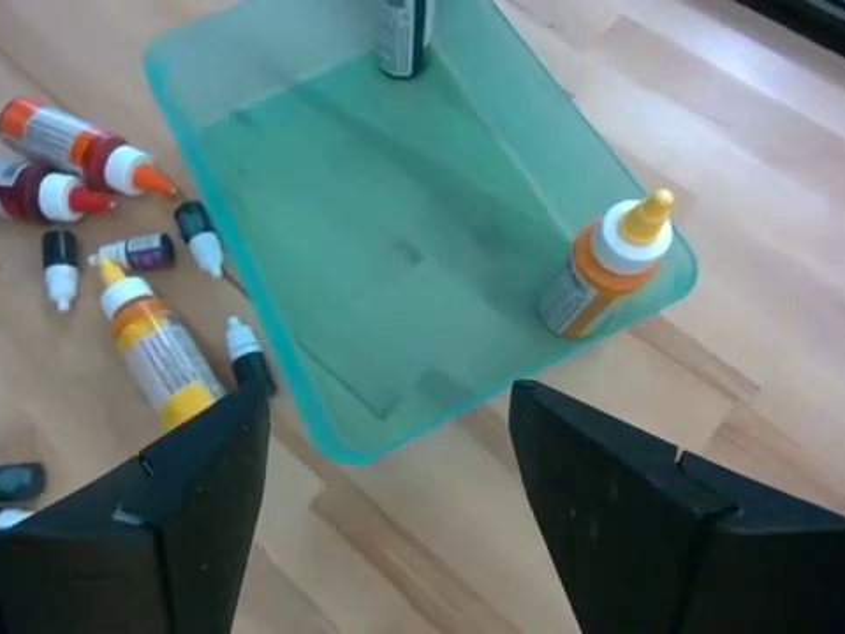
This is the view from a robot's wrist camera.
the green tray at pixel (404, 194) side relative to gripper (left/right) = right
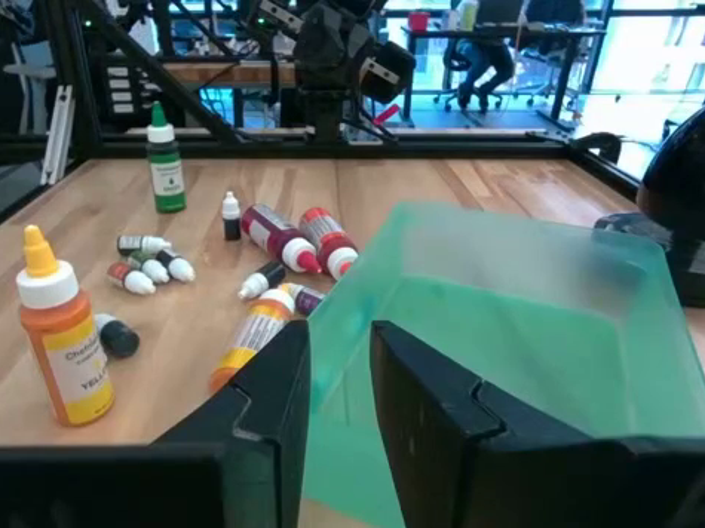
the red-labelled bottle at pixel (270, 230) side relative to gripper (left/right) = left
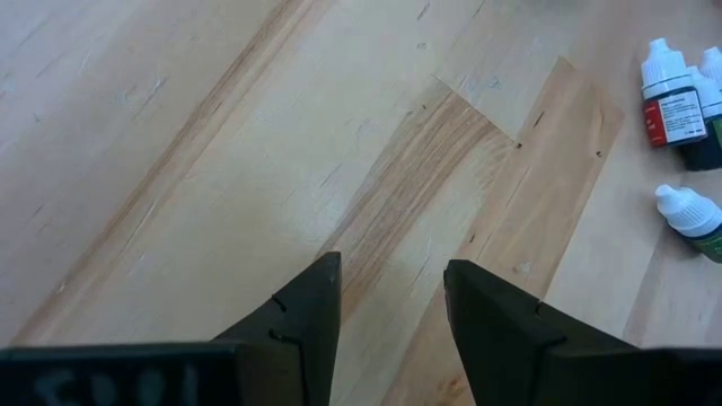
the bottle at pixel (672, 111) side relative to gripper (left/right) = right
